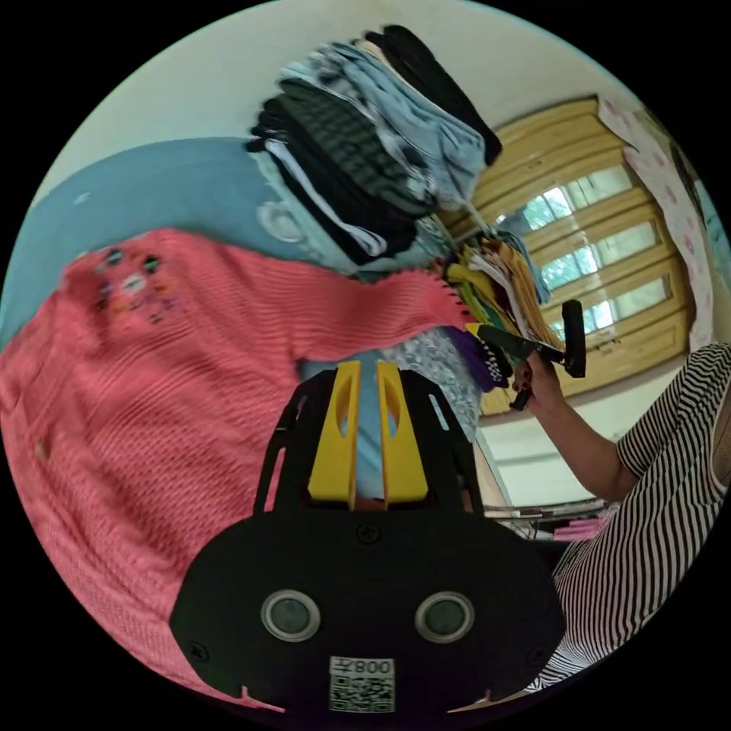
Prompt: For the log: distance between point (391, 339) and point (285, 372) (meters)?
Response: ~0.150 meters

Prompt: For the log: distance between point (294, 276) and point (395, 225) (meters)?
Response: ~0.172 meters

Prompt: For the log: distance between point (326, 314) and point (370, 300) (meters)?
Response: ~0.076 meters

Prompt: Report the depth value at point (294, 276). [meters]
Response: ~0.212 meters

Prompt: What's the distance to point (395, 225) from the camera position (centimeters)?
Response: ~26.9 centimeters

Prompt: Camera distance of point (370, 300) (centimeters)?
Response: ~26.7 centimeters

